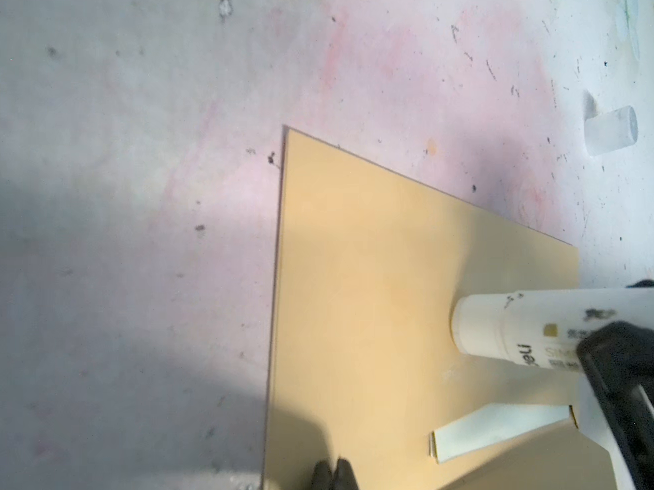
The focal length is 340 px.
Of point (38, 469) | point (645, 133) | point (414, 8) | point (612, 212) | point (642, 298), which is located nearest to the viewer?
point (38, 469)

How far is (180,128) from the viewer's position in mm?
82

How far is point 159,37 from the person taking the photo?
8.2 cm

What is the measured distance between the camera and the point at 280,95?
0.325 ft

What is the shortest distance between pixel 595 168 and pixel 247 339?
299 millimetres

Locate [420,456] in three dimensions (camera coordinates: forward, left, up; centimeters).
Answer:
(11.7, -3.4, -7.3)

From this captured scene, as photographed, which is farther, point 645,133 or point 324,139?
point 645,133

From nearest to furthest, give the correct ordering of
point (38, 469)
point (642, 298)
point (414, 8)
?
point (38, 469), point (642, 298), point (414, 8)

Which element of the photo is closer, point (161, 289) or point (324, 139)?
point (161, 289)

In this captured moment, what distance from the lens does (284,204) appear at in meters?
0.10

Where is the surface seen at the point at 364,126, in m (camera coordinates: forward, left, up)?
(0.118, -0.013, 0.037)

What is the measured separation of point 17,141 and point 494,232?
6.69 inches

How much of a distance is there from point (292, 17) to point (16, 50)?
6.7 cm

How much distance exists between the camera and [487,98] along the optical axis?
170mm

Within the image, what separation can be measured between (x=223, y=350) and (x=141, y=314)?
0.02m

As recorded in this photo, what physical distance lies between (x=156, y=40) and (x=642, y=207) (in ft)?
1.48

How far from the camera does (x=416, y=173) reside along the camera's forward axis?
0.13m

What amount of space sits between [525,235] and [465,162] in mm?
63

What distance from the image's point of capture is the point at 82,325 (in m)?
0.07

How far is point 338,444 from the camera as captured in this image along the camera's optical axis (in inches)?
3.82

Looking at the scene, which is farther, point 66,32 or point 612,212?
point 612,212

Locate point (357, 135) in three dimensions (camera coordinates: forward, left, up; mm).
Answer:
(115, -10, 33)

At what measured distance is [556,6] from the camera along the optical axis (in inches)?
9.27
